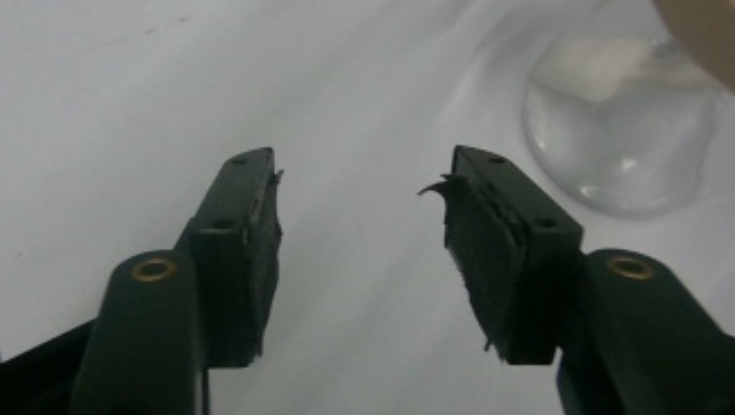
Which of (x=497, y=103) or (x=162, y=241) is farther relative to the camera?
(x=497, y=103)

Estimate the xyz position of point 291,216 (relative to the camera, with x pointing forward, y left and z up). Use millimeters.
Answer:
(176, 28, -3)

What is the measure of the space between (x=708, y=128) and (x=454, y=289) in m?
0.129

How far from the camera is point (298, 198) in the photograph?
7.02 inches

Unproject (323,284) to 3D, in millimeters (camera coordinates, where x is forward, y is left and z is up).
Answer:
(170, 16, -27)

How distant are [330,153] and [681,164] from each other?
13.9 centimetres

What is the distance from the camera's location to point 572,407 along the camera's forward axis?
0.073m

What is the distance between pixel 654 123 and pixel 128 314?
0.211 m

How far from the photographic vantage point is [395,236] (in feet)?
0.586

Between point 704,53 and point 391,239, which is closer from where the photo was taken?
point 704,53

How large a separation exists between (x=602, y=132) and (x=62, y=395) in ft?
0.656

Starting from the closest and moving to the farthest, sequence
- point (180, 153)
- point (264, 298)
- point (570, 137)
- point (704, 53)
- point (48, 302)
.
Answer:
point (264, 298) → point (704, 53) → point (48, 302) → point (180, 153) → point (570, 137)

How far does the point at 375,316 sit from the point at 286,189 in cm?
5.5

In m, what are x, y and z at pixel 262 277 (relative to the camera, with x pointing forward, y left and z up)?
(0.086, 0.019, -0.012)

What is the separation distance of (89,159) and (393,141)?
0.113 m

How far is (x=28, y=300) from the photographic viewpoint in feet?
0.509

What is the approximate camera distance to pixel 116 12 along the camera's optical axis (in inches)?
7.54

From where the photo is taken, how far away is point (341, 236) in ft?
0.578

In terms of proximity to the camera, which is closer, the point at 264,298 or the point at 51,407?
the point at 51,407

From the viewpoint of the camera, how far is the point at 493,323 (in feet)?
0.285

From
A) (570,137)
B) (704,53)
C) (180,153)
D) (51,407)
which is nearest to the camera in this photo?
(51,407)

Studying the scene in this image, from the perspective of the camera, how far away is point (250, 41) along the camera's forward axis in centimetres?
19.5

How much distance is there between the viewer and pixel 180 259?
7.5cm
